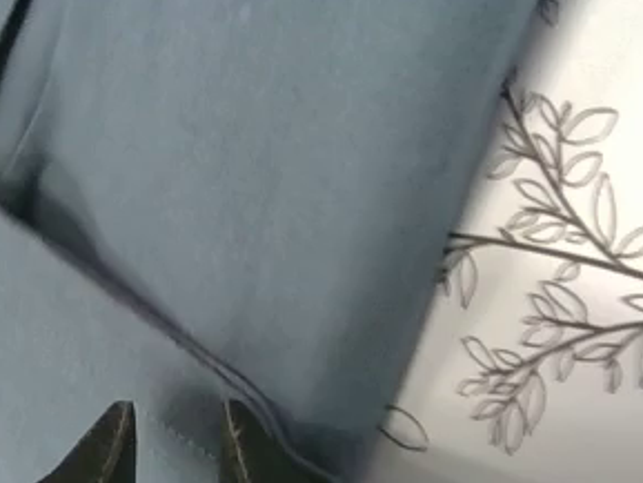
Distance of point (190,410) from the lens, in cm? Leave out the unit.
15.2

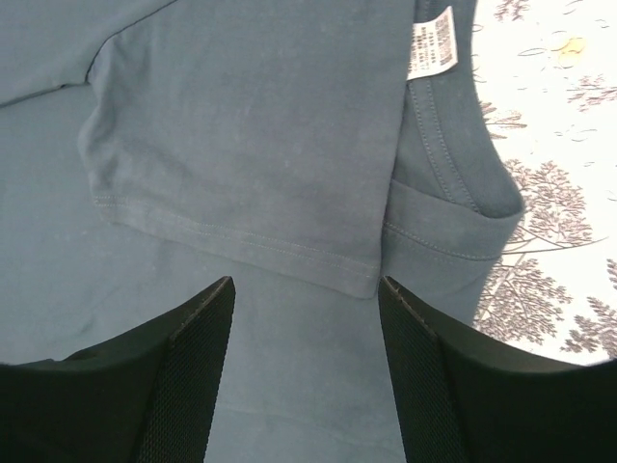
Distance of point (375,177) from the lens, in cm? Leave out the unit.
21.0

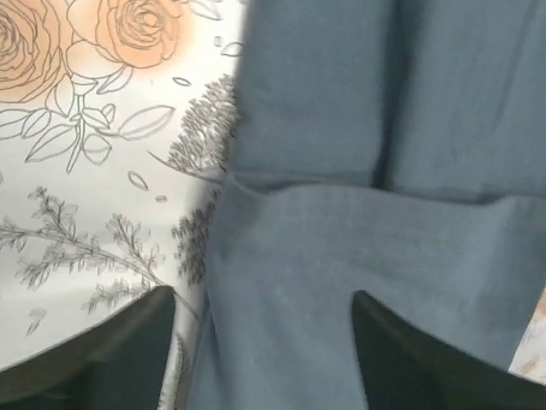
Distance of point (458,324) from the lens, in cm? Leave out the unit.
28.8

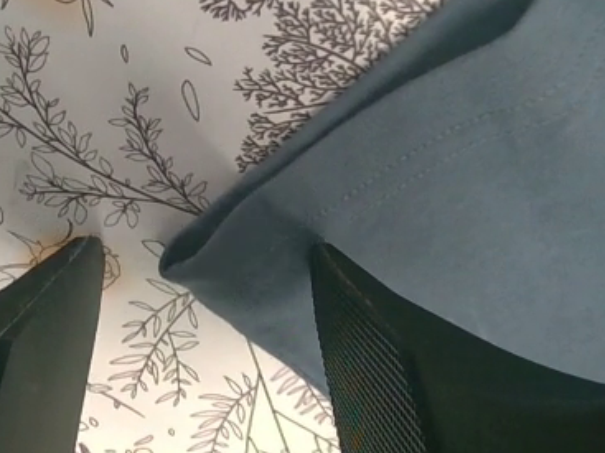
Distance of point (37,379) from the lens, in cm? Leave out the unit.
9.6

